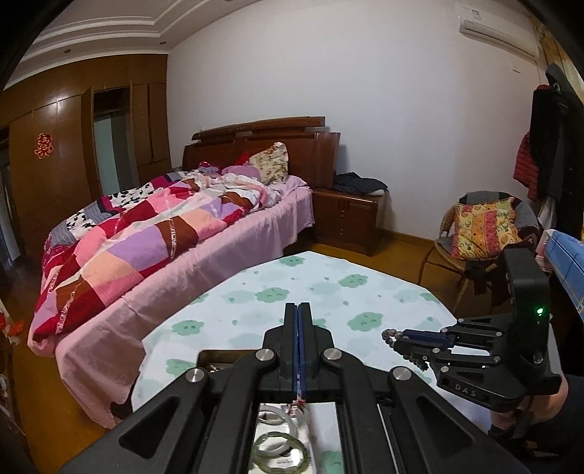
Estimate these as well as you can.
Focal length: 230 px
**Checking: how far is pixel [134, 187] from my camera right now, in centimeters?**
around 254.2 centimeters

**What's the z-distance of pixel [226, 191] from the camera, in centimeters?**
around 139.8 centimeters

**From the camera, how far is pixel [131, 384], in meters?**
around 0.598 meters

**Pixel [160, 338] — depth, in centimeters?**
around 34.4 centimeters

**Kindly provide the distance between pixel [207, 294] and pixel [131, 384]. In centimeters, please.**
around 64.9 centimeters

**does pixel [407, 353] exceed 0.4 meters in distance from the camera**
no

